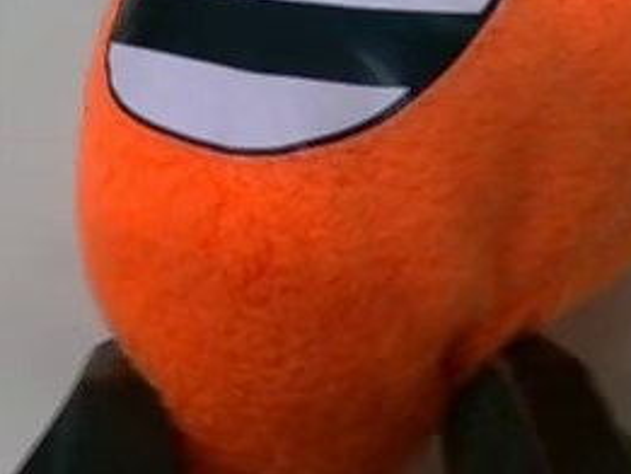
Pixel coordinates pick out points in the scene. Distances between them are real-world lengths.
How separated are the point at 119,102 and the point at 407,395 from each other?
0.122 feet

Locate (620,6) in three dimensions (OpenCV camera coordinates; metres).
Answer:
(0.026, -0.020, 0.085)

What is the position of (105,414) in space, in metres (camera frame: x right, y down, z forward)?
(-0.017, 0.014, 0.076)

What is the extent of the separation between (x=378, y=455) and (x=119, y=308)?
26mm

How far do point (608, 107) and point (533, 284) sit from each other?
16 millimetres

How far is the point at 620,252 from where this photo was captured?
3.39 inches

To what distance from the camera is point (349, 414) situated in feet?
0.26

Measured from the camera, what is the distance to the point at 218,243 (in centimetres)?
7.8

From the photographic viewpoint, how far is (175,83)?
8.6 cm

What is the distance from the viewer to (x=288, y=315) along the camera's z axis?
0.251 ft

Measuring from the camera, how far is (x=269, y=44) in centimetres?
8.4

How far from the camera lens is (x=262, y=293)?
7.7 cm

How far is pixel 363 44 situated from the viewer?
0.08m

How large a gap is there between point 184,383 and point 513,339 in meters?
0.03

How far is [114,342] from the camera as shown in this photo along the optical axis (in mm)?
91

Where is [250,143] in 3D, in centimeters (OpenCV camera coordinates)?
(-0.6, -0.8, 8.0)

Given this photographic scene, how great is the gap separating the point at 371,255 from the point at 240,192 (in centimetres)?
1.2
